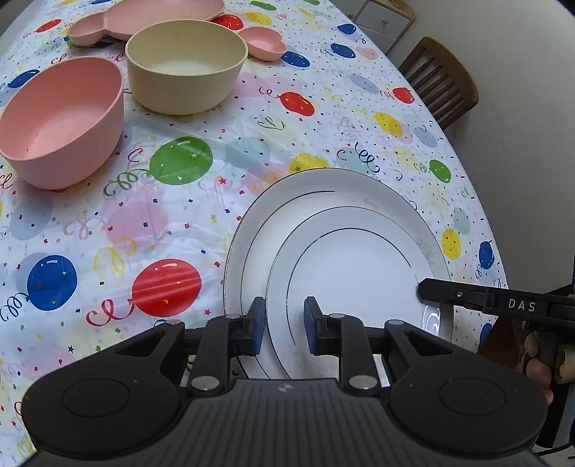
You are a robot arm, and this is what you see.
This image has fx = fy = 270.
Relative to the camera, point [371, 141] sits at a depth of 29.4 cm.
The distance of point [371, 141] from point [244, 142] is about 15.9 cm.
Measured from the camera, point [235, 176] sits behind point [164, 276] by 4.6 cm.
